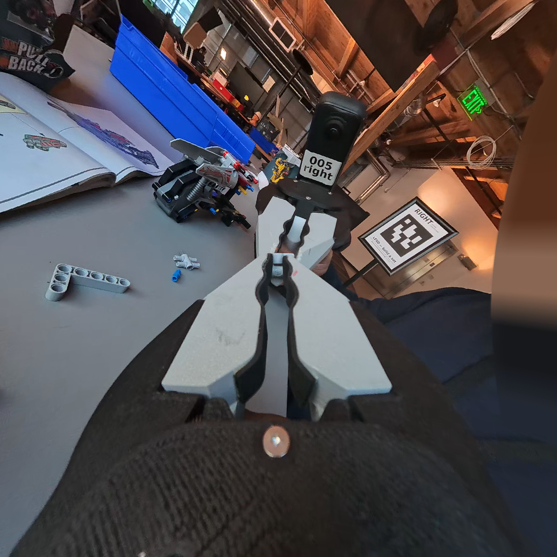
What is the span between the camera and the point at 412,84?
10.502ft

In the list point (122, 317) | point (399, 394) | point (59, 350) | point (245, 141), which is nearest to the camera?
point (399, 394)

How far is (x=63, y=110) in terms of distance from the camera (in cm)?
24.9

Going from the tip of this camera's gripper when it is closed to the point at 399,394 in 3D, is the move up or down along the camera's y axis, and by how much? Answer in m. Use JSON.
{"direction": "down", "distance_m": 0.046}

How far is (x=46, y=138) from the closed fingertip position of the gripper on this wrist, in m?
0.217

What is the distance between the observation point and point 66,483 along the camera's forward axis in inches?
1.86

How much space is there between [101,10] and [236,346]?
4052 millimetres

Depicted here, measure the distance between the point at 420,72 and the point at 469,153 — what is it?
1.480 m

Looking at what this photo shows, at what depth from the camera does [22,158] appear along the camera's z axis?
0.168 m

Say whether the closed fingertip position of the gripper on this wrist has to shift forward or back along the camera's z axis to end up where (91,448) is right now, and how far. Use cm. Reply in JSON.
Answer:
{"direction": "back", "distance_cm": 10.0}

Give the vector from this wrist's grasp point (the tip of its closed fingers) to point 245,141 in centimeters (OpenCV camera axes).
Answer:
(-9.1, -37.0, 50.4)

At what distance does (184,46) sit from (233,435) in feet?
13.686

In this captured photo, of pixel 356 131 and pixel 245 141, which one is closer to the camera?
pixel 356 131

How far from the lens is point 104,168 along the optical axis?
21.6cm

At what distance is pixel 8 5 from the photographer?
0.622 ft

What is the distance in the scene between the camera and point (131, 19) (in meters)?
1.668

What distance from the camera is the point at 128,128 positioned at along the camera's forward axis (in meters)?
0.368

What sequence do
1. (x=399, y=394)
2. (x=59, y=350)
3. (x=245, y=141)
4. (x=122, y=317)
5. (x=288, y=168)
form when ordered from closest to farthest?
(x=399, y=394), (x=59, y=350), (x=122, y=317), (x=245, y=141), (x=288, y=168)

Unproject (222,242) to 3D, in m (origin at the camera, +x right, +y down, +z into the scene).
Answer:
(-0.078, -0.050, 0.330)

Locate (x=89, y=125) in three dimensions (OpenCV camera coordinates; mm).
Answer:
(-229, -185, 283)

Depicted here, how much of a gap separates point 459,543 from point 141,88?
0.717 m

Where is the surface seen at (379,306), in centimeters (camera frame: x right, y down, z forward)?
(19.0, 5.2, 43.9)

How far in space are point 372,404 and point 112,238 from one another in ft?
0.719

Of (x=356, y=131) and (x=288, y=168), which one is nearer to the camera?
(x=356, y=131)

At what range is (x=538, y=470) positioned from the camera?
0.545 ft

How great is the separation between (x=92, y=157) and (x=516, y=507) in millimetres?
438
